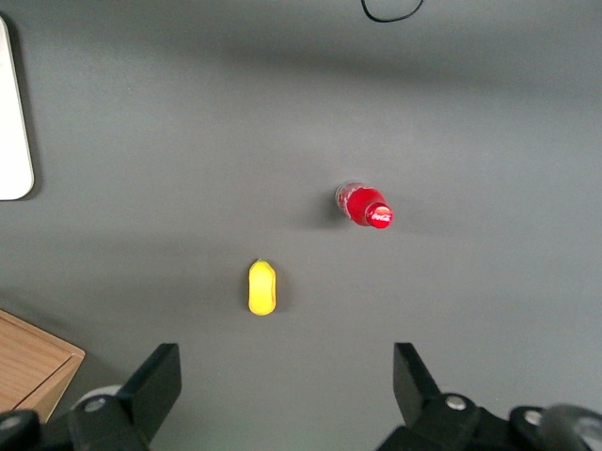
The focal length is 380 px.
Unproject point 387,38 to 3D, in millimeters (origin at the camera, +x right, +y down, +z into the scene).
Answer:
(120, -276, 562)

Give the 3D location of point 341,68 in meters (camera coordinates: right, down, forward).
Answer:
(0.053, -0.235, 0.567)

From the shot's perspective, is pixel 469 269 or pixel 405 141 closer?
pixel 405 141

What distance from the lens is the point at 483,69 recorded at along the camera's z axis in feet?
1.91

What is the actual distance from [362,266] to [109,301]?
41.9cm

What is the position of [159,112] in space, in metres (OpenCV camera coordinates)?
(-0.220, -0.165, 0.559)

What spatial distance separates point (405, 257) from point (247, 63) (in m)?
0.40

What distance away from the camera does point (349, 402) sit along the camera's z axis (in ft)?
2.24

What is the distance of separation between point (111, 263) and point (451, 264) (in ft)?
1.83

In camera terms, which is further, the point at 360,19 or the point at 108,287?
the point at 108,287

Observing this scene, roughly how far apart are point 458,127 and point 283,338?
45.4 cm

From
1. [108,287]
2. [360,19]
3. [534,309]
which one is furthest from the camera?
[534,309]

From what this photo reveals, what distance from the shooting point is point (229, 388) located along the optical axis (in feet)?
2.16

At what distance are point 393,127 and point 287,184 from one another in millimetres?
190

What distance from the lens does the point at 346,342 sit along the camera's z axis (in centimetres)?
65.5

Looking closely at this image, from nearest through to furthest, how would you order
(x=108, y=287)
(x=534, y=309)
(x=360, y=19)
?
(x=360, y=19), (x=108, y=287), (x=534, y=309)

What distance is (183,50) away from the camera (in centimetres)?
54.4

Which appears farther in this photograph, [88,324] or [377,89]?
[88,324]

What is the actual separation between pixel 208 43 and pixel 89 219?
32.3 cm

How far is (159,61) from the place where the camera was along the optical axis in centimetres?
54.6

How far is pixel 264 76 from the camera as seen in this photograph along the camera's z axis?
0.56 metres

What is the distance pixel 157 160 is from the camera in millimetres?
572

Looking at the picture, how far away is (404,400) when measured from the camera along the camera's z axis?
0.414 ft
